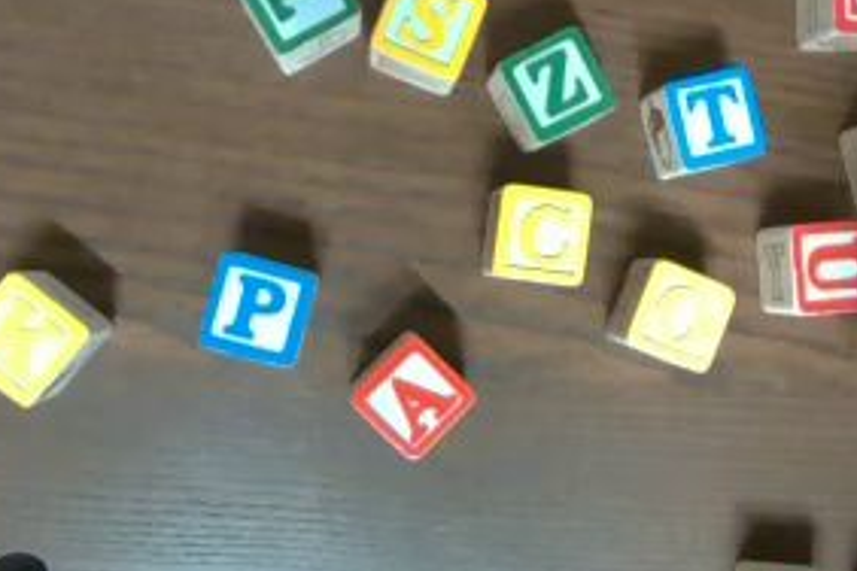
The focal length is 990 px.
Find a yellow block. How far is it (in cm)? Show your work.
Location: (536, 217)
Opposite edges: (492, 230), (589, 240)
Span in pixels = √((589 - 492)² + (240 - 230)²) = 98 px
Physical span ≈ 3.2 cm
Distance = focal length · physical span / span in pixels = 990 · 3.2 / 98 = 32.3 cm
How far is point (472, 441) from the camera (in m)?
0.347
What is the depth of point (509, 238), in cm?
31.9
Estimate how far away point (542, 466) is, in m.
0.350
